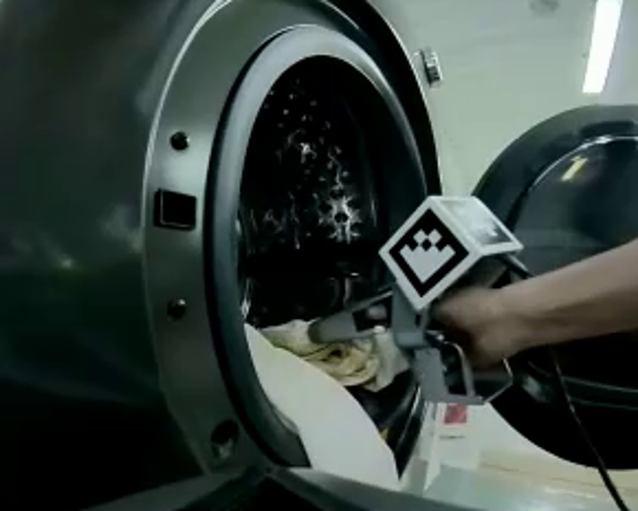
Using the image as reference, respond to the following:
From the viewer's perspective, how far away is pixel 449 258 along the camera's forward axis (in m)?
0.253

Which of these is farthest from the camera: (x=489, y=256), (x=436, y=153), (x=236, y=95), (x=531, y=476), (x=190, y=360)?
(x=531, y=476)

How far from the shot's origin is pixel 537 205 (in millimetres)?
415

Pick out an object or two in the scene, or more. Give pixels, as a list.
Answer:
- open door [617, 188]

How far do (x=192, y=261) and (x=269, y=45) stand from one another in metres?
0.140

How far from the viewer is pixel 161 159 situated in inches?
5.00

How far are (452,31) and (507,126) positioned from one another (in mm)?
2048

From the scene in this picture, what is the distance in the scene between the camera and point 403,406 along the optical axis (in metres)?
0.383

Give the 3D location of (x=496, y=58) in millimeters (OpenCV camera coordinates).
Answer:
(1724, -1899, 2931)

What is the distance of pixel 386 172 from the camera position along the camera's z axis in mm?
485

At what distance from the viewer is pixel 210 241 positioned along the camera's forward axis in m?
0.143

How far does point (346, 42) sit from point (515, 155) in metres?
0.304

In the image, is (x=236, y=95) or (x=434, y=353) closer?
(x=236, y=95)

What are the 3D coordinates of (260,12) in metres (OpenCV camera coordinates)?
(-0.030, -0.153, 0.186)

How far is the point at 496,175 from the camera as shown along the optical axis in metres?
0.465

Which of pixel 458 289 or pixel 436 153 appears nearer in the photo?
pixel 458 289

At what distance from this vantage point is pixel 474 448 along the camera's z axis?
0.830m

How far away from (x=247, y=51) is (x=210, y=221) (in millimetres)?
106
